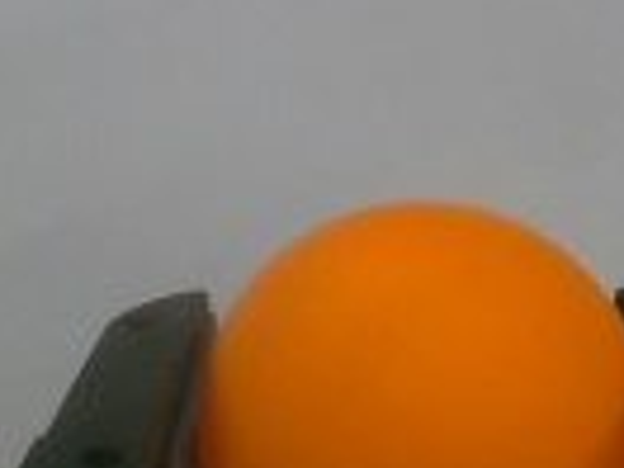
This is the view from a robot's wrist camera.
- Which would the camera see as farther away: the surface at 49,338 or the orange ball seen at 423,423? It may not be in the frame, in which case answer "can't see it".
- the surface at 49,338
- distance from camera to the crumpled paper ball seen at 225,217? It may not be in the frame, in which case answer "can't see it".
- can't see it
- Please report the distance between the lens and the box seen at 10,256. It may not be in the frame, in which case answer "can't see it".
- can't see it
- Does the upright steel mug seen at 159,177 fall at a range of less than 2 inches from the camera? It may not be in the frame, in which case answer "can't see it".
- can't see it
